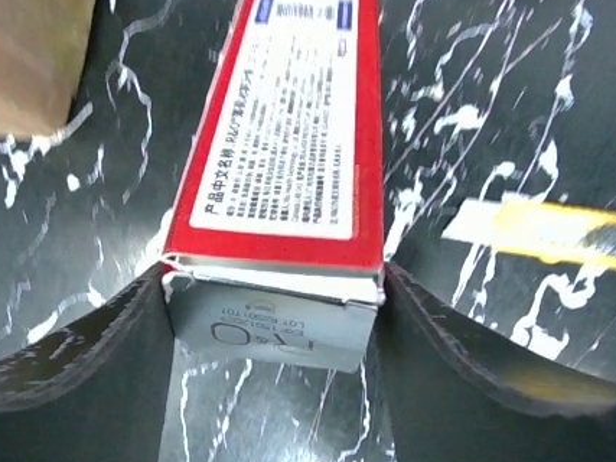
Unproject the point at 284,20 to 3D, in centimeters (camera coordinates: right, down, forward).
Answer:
(-0.8, -6.8, 18.0)

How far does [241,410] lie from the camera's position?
0.262m

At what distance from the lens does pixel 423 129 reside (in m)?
0.265

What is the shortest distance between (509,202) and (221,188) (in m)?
0.167

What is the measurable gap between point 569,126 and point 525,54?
1.54 inches

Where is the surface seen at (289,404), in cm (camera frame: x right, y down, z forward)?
(-0.9, 7.9, 26.1)

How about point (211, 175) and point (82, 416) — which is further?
point (211, 175)

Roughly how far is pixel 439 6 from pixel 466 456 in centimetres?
23.8

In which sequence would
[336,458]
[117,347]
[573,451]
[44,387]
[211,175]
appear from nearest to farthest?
[573,451] < [44,387] < [117,347] < [211,175] < [336,458]

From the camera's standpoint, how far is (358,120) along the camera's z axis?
153mm

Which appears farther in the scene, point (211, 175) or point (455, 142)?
point (455, 142)

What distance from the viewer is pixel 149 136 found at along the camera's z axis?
0.895 feet

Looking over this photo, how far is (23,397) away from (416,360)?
0.067m

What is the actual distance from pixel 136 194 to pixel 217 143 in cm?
13.9

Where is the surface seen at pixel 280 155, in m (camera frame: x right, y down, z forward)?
(-0.007, -0.019, 0.144)

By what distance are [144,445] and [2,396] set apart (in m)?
0.051

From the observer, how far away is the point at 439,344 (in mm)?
94

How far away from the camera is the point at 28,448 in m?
0.061

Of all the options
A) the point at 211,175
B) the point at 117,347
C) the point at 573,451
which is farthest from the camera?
the point at 211,175

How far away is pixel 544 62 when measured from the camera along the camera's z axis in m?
0.264

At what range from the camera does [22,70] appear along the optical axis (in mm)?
228

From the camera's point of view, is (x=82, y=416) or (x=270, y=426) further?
(x=270, y=426)

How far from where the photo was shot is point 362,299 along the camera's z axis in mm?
123
